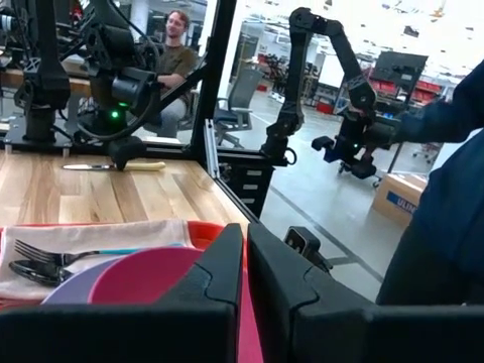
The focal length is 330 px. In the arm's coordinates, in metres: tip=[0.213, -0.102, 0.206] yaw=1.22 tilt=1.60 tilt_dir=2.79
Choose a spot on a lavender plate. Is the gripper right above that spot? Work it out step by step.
Lavender plate: pixel (71, 292)
Spot straight below the gripper: below the picture
Offset right in the picture ≈ -0.122 m
Offset up in the picture ≈ 0.171 m
Picture right, in the arm's axes = (cos(yaw), sin(yaw)) = (cos(1.22), sin(1.22)) = (0.344, 0.939)
Picture up, in the arm's axes = (-sin(yaw), cos(yaw)) = (-0.939, 0.344)
Move = offset right × picture right + offset up × picture up = -0.122 × (0.344, 0.939) + 0.171 × (-0.939, 0.344) = (-0.203, -0.056) m
New position = tip + move = (0.213, -0.102) + (-0.203, -0.056) = (0.010, -0.158) m
Length of the move = √((-0.203)² + (-0.056)²) = 0.211 m
Lined up (within 0.02 m)? 0.211 ≥ 0.02, so no
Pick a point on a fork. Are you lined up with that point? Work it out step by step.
Fork: pixel (62, 260)
Spot straight below the gripper: below the picture
Offset right in the picture ≈ -0.164 m
Offset up in the picture ≈ 0.245 m
Picture right, in the arm's axes = (cos(yaw), sin(yaw)) = (cos(1.22), sin(1.22)) = (0.344, 0.939)
Picture up, in the arm's axes = (-sin(yaw), cos(yaw)) = (-0.939, 0.344)
Move = offset right × picture right + offset up × picture up = -0.164 × (0.344, 0.939) + 0.245 × (-0.939, 0.344) = (-0.286, -0.070) m
New position = tip + move = (0.213, -0.102) + (-0.286, -0.070) = (-0.073, -0.172) m
Length of the move = √((-0.286)² + (-0.070)²) = 0.294 m
Lined up (within 0.02 m)? 0.294 ≥ 0.02, so no
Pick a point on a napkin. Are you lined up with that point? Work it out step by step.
Napkin: pixel (15, 290)
Spot straight below the gripper: below the picture
Offset right in the picture ≈ -0.180 m
Offset up in the picture ≈ 0.179 m
Picture right, in the arm's axes = (cos(yaw), sin(yaw)) = (cos(1.22), sin(1.22)) = (0.344, 0.939)
Picture up, in the arm's axes = (-sin(yaw), cos(yaw)) = (-0.939, 0.344)
Move = offset right × picture right + offset up × picture up = -0.180 × (0.344, 0.939) + 0.179 × (-0.939, 0.344) = (-0.230, -0.107) m
New position = tip + move = (0.213, -0.102) + (-0.230, -0.107) = (-0.017, -0.209) m
Length of the move = √((-0.230)² + (-0.107)²) = 0.254 m
Lined up (within 0.02 m)? 0.254 ≥ 0.02, so no
